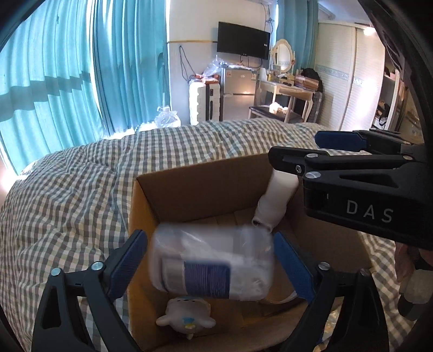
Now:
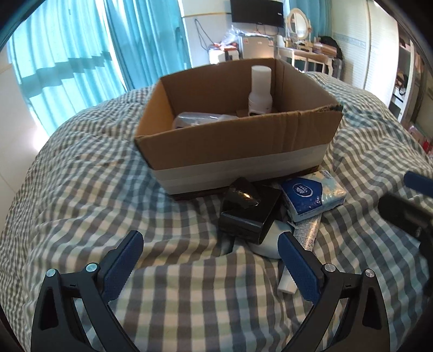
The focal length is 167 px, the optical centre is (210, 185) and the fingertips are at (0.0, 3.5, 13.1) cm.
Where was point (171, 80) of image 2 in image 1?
[153, 181]
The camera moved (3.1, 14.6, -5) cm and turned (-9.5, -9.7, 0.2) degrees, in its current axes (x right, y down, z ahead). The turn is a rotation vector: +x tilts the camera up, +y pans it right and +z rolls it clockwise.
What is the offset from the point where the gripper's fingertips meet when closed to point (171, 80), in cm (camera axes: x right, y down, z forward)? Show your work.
Match in image 1: (153, 181)
Lens distortion: too large to triangulate
Depth ≈ 24.1 cm
Right of the camera ≈ -6.7 cm
Down from the camera ≈ -18.3 cm
Offset = (right, down, depth) − fingertips = (-6.7, -18.3, 24.1) − (0.0, 3.5, 13.1) = (-6.7, -21.8, 11.0) cm
Between the fingers? no
